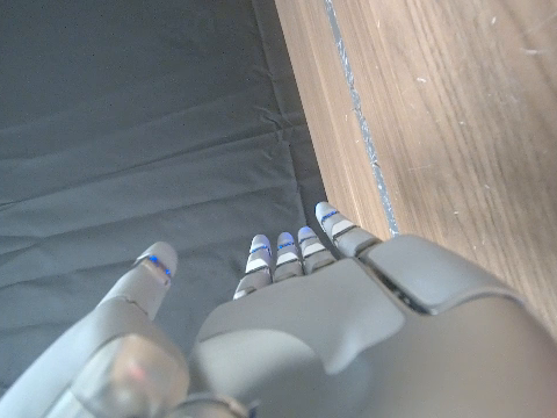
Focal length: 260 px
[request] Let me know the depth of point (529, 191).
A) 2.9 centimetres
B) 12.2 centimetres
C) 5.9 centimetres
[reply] B
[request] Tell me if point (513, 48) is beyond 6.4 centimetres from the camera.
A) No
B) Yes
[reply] B
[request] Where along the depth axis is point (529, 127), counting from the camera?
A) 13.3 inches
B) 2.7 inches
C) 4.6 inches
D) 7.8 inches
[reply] C
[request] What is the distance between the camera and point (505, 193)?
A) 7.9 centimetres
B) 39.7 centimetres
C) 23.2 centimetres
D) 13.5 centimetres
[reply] D
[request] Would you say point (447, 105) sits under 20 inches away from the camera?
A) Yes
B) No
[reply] A
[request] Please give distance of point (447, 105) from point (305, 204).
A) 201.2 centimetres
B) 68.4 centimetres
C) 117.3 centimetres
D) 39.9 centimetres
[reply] D
